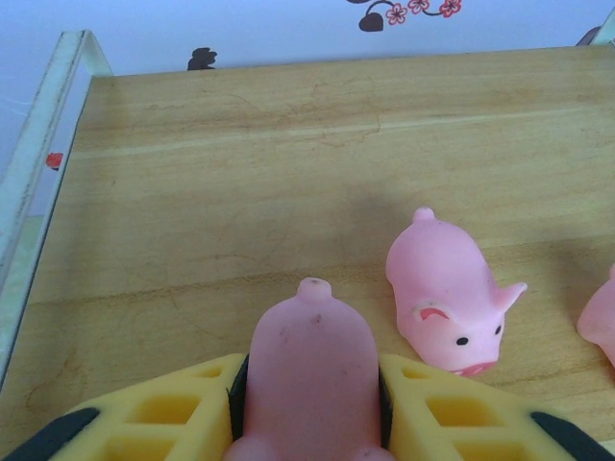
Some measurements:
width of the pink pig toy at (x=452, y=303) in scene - 4.0 centimetres
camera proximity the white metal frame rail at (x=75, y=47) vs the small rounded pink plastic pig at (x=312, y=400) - the small rounded pink plastic pig
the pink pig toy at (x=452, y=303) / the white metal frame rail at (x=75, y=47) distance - 18.7 centimetres
